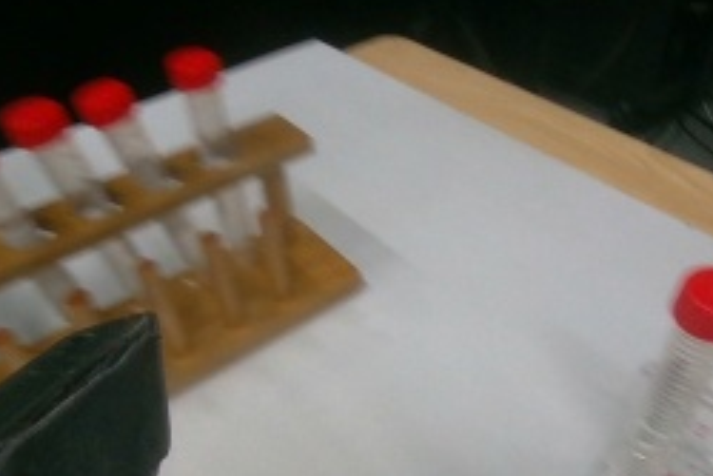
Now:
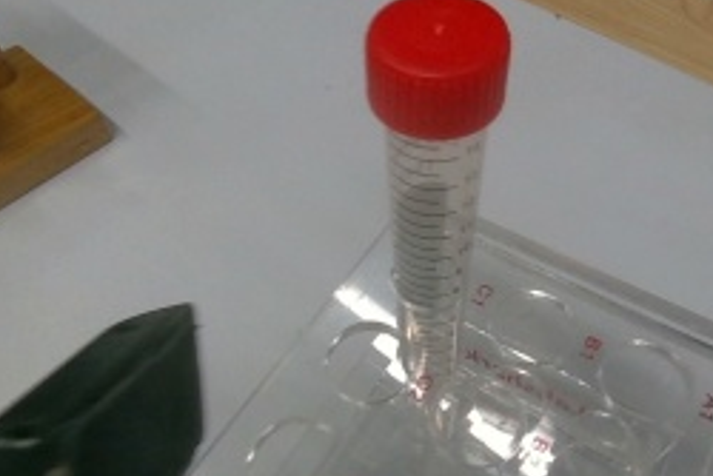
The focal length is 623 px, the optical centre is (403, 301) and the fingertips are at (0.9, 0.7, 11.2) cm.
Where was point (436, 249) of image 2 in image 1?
[680, 397]
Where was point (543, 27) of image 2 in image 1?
[678, 232]
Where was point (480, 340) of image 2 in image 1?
[696, 459]
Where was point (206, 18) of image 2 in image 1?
[420, 204]
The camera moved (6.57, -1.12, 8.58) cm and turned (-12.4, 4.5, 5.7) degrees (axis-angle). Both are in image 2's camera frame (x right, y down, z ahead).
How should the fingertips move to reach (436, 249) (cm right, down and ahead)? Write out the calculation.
Same point in image 1: (680, 397)
Lens distortion: small
Without the rotation = (680, 397) rotated by (12.4, -4.5, -5.7) degrees = (623, 236)
Disparity in x = 623 - 436 = 187 px
Pixels from centre = 623 - 403 = 220 px
Depth = (focal length · move right - pixels from centre · move ahead) / disparity = (623 · 6.57 - 220 · 8.58) / 187 = (4093.11 - 1887.6) / 187 = 2205.51 / 187 = 11.8 cm
Right of the camera = (x - centre x) · depth / focal length = (436 - 403) · 11.8 / 623 = 0.6 cm
Down from the camera = (y - centre y) · depth / focal length = (249 - 301) · 11.8 / 623 = -1.0 cm
From the fingertips = (right, down, depth) - fingertips = (0.6, -1.0, 11.8) - (0.9, 0.7, 11.2) = (-0.3, -1.7, 0.6) cm
Is that point where the fingertips would close? maybe
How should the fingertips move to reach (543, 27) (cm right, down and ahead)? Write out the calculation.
Same point in image 1: (678, 232)
Lens distortion: small
Without the rotation = (678, 232) rotated by (12.4, -4.5, -5.7) degrees = (619, 69)
Disparity in x = 619 - 543 = 76 px
Pixels from centre = 619 - 403 = 216 px
Depth = (focal length · move right - pixels from centre · move ahead) / disparity = (623 · 6.57 - 216 · 8.58) / 76 = (4093.11 - 1853.28) / 76 = 2239.83 / 76 = 29.5 cm
Right of the camera = (x - centre x) · depth / focal length = (543 - 403) · 29.5 / 623 = 6.6 cm
Down from the camera = (y - centre y) · depth / focal length = (27 - 301) · 29.5 / 623 = -13.0 cm
From the fingertips = (right, down, depth) - fingertips = (6.6, -13.0, 29.5) - (0.9, 0.7, 11.2) = (5.7, -13.7, 18.3) cm
Is that point where the fingertips would close? no
